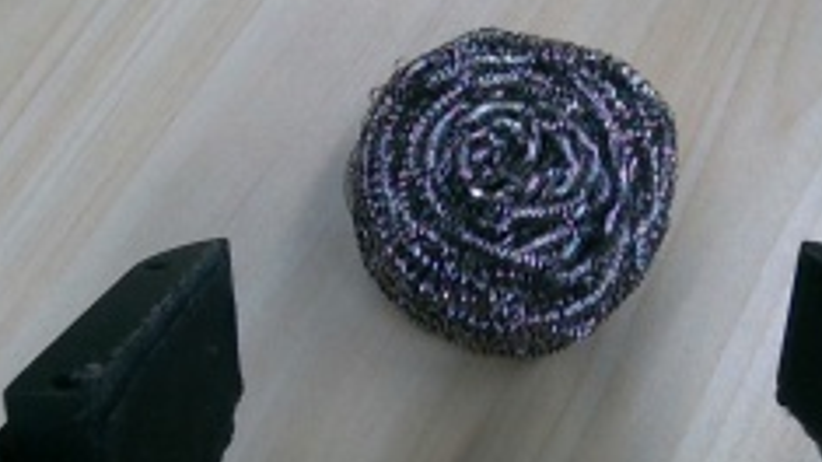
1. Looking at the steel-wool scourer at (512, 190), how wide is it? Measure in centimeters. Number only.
5.4
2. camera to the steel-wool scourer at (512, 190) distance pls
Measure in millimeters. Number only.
122
